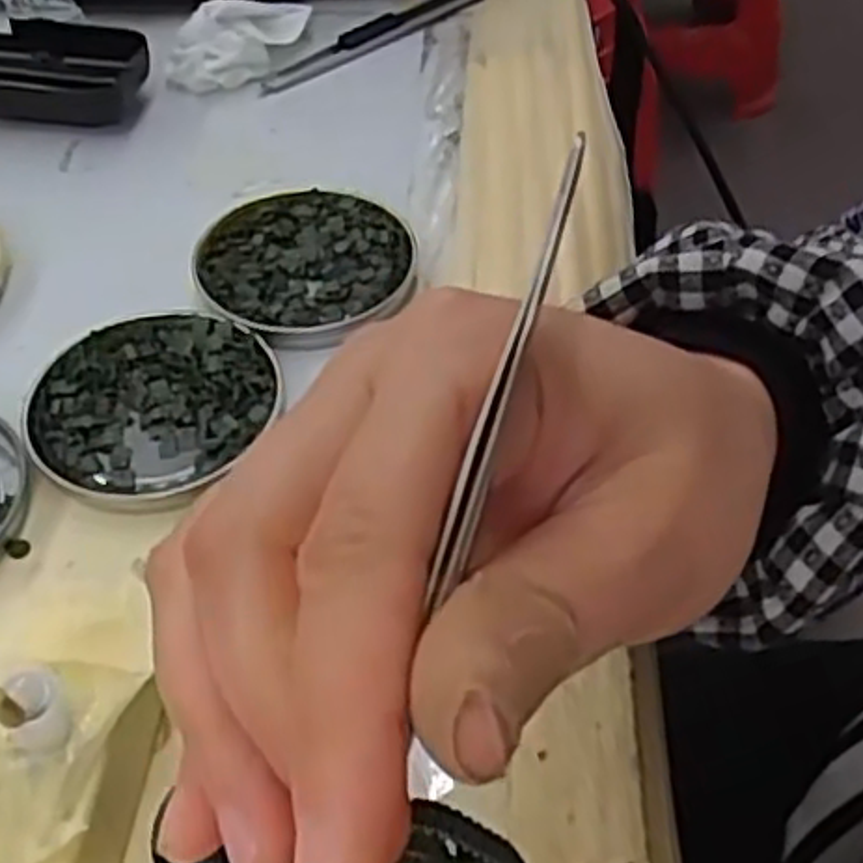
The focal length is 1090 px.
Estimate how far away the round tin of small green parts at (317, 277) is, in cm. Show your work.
Opposite edges: (192, 267), (415, 267)
Actual size ≈ 8.2 cm
Size in the image = 415 − 192 = 223 px
Depth = focal length × actual size / size in the image = 1090 × 8.2 / 223 = 40.1 cm
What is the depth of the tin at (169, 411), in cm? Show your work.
Opposite edges: (25, 408), (281, 408)
Actual size ≈ 8.2 cm
Size in the image = 281 − 25 = 256 px
Depth = focal length × actual size / size in the image = 1090 × 8.2 / 256 = 34.9 cm
